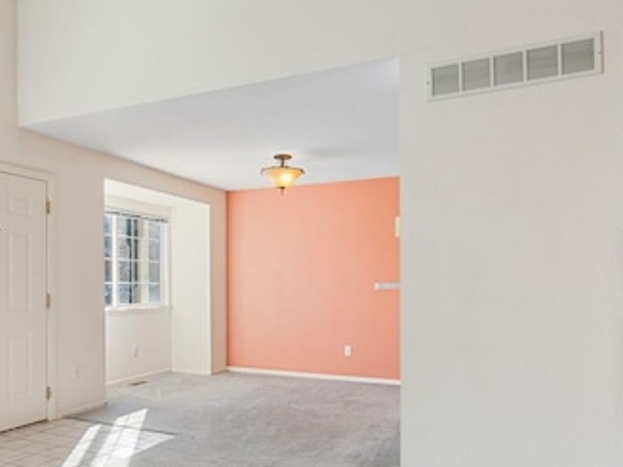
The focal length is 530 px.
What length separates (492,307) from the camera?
2807 millimetres

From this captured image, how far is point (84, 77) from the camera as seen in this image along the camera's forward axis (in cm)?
402

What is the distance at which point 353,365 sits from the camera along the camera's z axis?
658 cm

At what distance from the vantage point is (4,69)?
423cm

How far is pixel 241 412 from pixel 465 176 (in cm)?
309

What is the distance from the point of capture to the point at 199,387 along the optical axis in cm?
595

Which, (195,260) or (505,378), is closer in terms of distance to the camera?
(505,378)

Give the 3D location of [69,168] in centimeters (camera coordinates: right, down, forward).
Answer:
(-223, -58, 480)

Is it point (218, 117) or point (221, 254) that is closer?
point (218, 117)

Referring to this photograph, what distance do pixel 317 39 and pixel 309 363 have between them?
454cm

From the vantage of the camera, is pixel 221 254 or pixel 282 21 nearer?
pixel 282 21

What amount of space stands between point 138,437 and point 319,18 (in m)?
3.23

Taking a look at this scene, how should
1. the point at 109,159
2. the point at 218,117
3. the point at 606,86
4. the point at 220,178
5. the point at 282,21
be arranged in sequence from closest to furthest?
1. the point at 606,86
2. the point at 282,21
3. the point at 218,117
4. the point at 109,159
5. the point at 220,178

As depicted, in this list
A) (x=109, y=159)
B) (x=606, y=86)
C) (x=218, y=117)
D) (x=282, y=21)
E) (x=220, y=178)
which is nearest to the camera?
(x=606, y=86)

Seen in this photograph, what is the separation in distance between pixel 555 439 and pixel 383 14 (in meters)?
2.42

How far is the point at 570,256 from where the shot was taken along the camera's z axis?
269 centimetres

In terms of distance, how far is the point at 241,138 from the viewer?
4702mm

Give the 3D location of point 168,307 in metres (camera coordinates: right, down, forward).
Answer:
(-2.02, 1.06, 7.24)

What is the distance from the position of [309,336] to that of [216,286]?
1.46 meters

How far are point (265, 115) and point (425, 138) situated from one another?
1466mm

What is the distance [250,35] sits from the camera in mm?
3447

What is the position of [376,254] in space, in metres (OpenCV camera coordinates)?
(0.77, 0.28, 6.60)

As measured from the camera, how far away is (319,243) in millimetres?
6916
